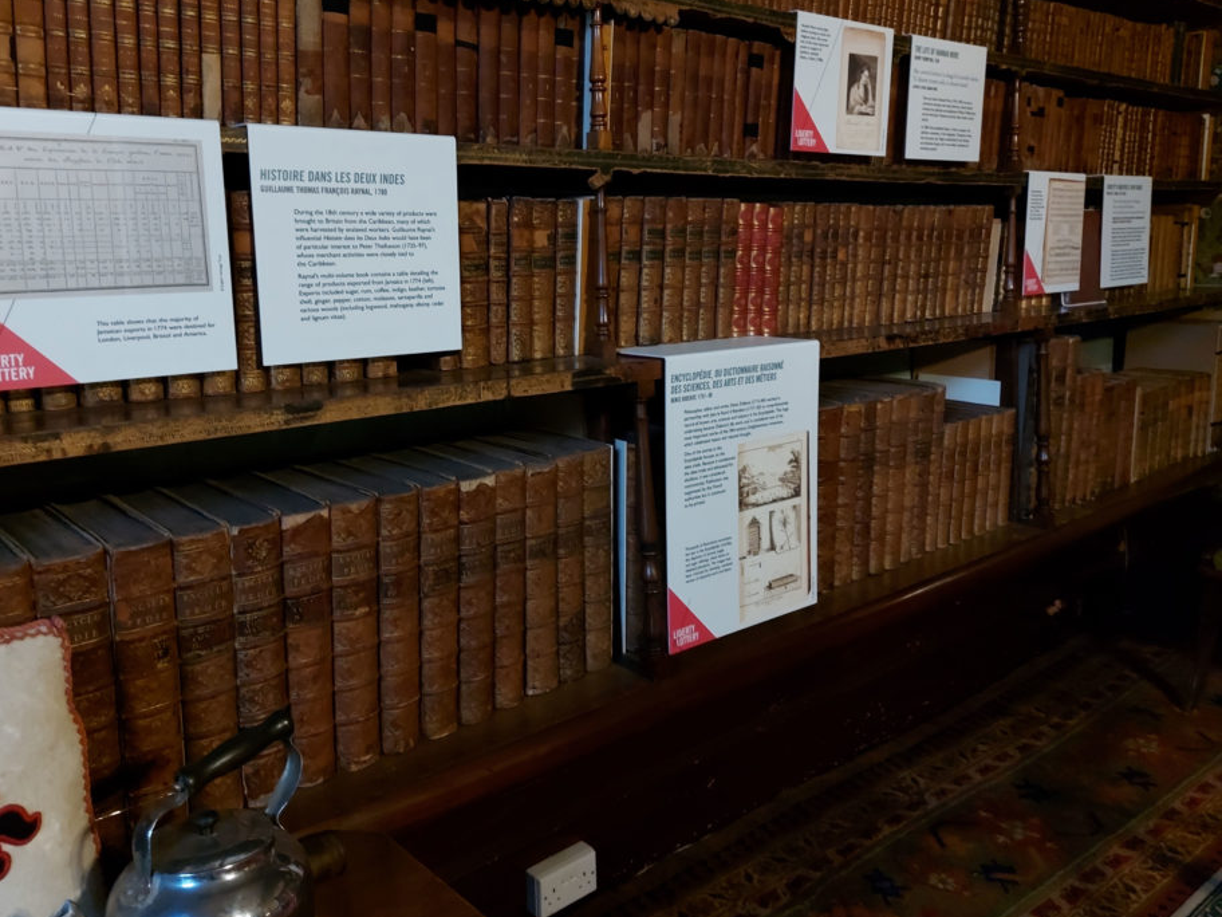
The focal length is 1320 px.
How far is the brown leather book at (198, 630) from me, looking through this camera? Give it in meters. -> Approximately 1.610 meters.
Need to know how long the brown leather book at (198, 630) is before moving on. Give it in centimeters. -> Approximately 38.0 centimeters.
